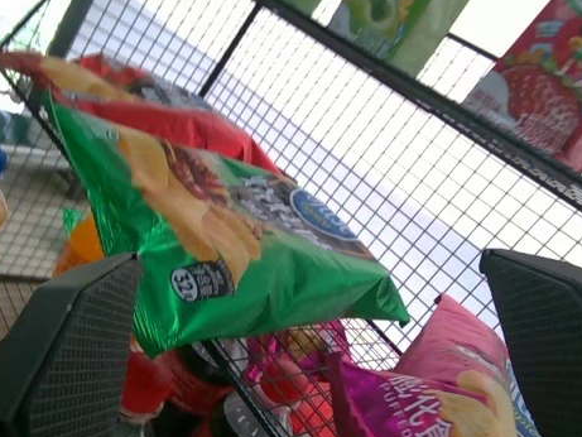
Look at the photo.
| the surface at 532,116 distance from lens | 25.0 cm |
| the surface at 68,215 distance from lens | 54.6 cm |
| the surface at 144,144 distance from lens | 22.6 cm |
| the surface at 128,219 distance from lens | 18.5 cm |
| the surface at 62,301 distance from lens | 7.0 cm |
| the surface at 105,406 distance from lens | 7.8 cm |
| the surface at 303,236 z distance from camera | 25.9 cm |
